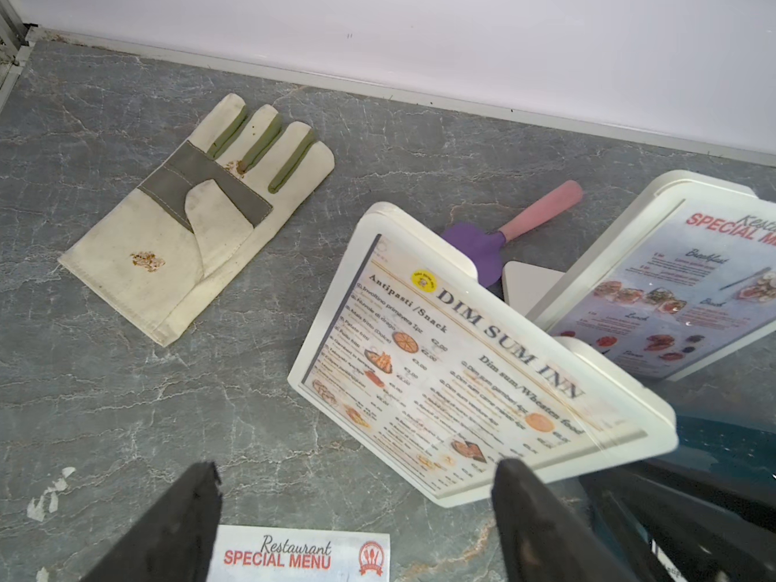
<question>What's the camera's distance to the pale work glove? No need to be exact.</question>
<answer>~38 cm</answer>
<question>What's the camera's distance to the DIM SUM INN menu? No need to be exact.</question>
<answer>~21 cm</answer>
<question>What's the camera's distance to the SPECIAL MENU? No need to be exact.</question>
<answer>~27 cm</answer>
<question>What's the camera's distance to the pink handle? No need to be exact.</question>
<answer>~43 cm</answer>
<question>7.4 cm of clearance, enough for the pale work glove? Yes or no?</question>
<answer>No</answer>
